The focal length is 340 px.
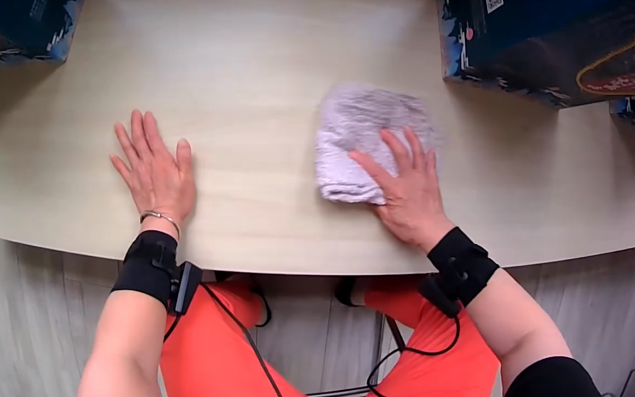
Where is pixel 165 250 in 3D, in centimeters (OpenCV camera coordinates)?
(-17.5, 6.2, 35.7)

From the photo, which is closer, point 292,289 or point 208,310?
point 208,310

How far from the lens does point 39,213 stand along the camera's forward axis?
395 millimetres

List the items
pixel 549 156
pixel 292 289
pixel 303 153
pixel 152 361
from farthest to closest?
pixel 292 289
pixel 549 156
pixel 303 153
pixel 152 361

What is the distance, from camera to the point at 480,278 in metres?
0.361

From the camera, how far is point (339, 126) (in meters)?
0.432

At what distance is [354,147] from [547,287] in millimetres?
1118

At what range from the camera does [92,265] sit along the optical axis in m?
0.789

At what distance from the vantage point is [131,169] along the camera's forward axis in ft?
1.312

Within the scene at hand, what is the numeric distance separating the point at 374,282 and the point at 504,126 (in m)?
0.439

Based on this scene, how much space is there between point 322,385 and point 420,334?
56.1 centimetres

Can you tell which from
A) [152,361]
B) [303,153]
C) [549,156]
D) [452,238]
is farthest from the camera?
[549,156]

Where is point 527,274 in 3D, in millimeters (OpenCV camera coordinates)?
(753, 277, 1003)

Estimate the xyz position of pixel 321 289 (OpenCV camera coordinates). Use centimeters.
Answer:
(1.4, 24.8, 89.6)

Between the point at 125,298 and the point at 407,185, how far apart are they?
0.360 m

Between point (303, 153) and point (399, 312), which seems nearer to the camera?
point (303, 153)

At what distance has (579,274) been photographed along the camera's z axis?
40.93 inches

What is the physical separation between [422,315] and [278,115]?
0.431m

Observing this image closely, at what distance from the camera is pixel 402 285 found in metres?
0.664

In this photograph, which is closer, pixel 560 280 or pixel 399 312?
pixel 399 312

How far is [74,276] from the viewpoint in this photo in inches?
30.80

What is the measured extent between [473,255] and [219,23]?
47.1 cm

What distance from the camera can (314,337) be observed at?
0.916 meters
